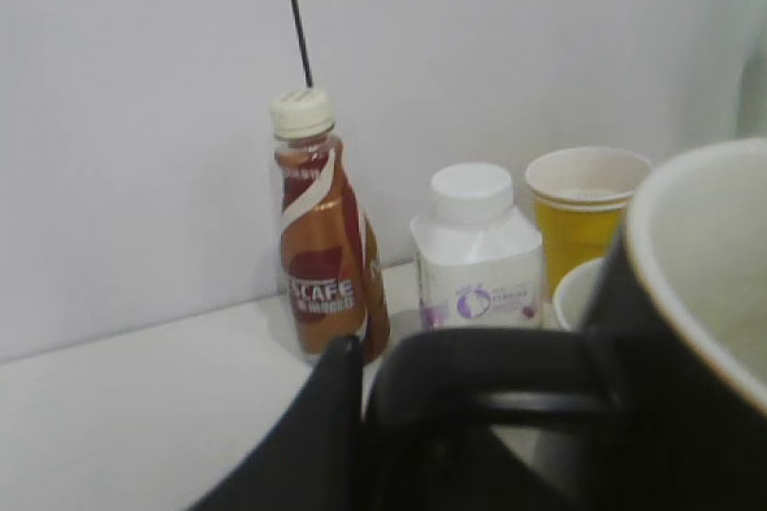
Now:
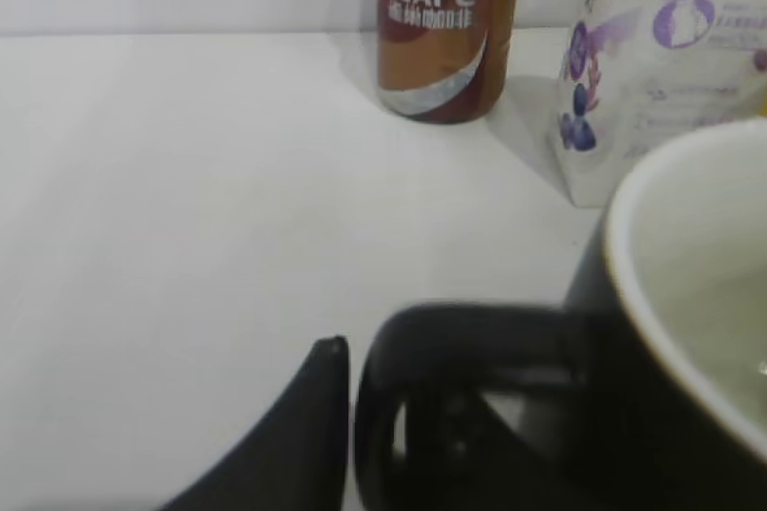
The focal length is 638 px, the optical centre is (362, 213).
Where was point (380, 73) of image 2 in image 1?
[301, 342]
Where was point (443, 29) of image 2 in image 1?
[337, 311]
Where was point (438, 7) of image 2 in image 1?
[330, 300]
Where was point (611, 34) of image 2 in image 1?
[437, 315]
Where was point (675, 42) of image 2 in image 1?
[473, 314]
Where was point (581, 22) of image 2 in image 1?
[421, 300]
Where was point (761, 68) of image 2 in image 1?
[529, 315]
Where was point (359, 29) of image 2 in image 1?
[278, 293]
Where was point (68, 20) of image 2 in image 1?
[49, 340]
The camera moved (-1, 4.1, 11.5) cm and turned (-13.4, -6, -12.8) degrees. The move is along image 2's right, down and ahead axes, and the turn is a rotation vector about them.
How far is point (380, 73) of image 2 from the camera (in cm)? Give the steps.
Match in image 1: (301, 342)
Lens distortion: small
With the camera's turn undone = (301, 342) rotated by (13.4, 6, 12.8) degrees = (358, 183)
Shift in y = 183 - 73 = 110 px
Pixels from centre = 183 - 213 = -30 px
Depth = (focal length * move down - pixels from centre * move ahead) / shift = (638 * 4.1 - (-30) * 11.5) / 110 = (2615.8 - (-345)) / 110 = 2960.8 / 110 = 26.9 cm
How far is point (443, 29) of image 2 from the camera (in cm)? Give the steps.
Match in image 1: (337, 311)
Lens distortion: small
With the camera's turn undone = (337, 311) rotated by (13.4, 6, 12.8) degrees = (399, 162)
Shift in y = 162 - 29 = 133 px
Pixels from centre = 162 - 213 = -51 px
Depth = (focal length * move down - pixels from centre * move ahead) / shift = (638 * 4.1 - (-51) * 11.5) / 133 = (2615.8 - (-586.5)) / 133 = 3202.3 / 133 = 24.1 cm
